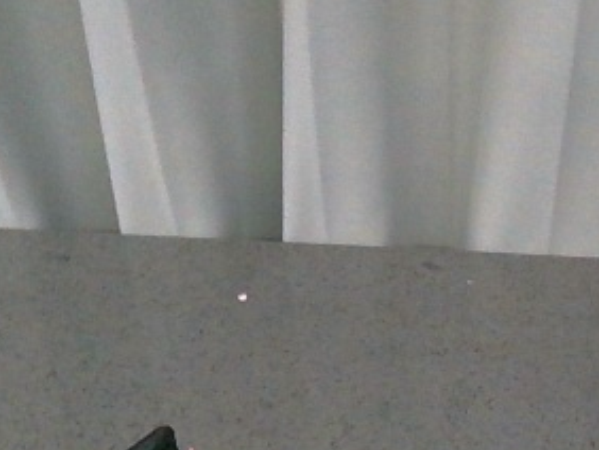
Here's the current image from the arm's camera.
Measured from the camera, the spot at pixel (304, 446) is 19.1 in away.
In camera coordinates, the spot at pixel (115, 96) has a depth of 26.0 in.
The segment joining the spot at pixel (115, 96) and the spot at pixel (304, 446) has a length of 12.3 in.
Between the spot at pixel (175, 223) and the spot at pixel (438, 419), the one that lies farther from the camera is the spot at pixel (175, 223).
